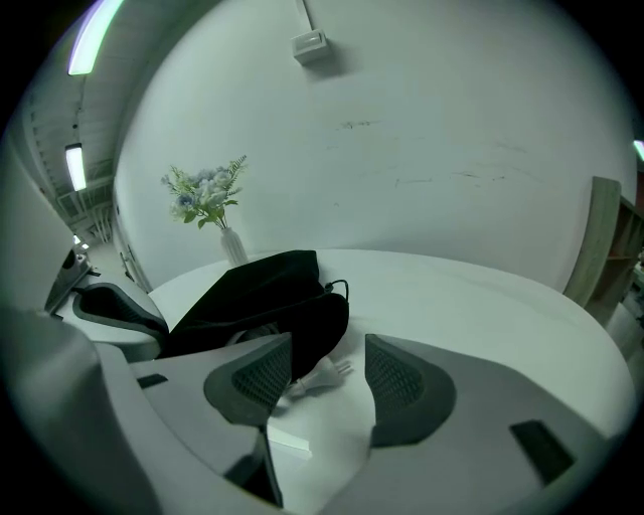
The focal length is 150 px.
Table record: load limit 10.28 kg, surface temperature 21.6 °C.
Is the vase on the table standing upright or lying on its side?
The vase is standing upright.
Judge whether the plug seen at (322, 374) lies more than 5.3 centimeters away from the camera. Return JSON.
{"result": true}
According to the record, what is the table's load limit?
The table's load limit is 10.28 kg.
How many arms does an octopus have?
An octopus has eight arms.
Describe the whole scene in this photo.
A gripper with dark textured fingers reaches over a white table set against a pale wall. A soft black item lies on the table near a vase of flowers, with a small pale object close to the gripper. Ceiling lights can be seen on the left and wooden shelving on the right.
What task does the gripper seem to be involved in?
Handling items on a table
